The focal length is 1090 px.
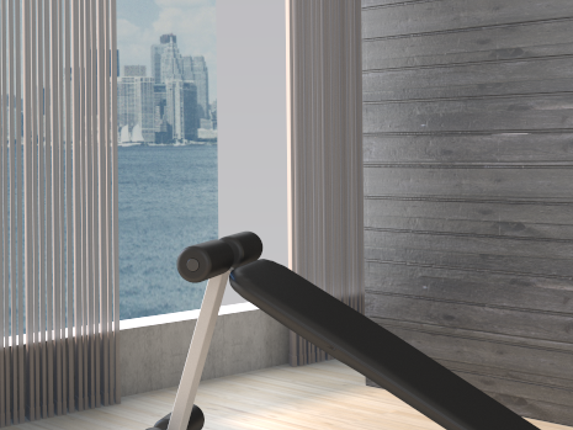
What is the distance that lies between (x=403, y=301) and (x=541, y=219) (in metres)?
0.70

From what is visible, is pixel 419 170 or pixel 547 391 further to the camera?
pixel 419 170

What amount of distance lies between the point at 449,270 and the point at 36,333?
1533 millimetres

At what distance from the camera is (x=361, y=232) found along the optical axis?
512cm

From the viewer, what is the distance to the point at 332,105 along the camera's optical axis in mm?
4951

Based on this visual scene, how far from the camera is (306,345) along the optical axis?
4.91 metres

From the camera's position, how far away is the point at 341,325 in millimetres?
2489

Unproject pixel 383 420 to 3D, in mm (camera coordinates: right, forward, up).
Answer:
(339, 3900, -718)

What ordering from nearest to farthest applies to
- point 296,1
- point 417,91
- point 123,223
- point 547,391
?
1. point 547,391
2. point 417,91
3. point 296,1
4. point 123,223

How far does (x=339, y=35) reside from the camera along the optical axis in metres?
4.98

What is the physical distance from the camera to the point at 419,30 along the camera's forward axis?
417 centimetres

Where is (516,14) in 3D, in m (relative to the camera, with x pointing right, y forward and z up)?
(0.81, 3.86, 0.71)

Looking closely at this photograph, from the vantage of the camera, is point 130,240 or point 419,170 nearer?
point 419,170

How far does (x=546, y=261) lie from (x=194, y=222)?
3027cm

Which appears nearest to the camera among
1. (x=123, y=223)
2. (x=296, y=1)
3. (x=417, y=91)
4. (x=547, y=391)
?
(x=547, y=391)

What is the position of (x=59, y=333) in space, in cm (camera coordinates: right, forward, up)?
(-82, 396, -43)

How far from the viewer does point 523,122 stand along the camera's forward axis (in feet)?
12.7

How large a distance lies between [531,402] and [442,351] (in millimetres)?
402

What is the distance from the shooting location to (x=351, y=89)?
5.04 m

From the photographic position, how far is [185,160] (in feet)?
111

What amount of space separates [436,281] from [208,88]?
30.0 meters

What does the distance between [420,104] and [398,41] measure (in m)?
0.27

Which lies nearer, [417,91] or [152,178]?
[417,91]
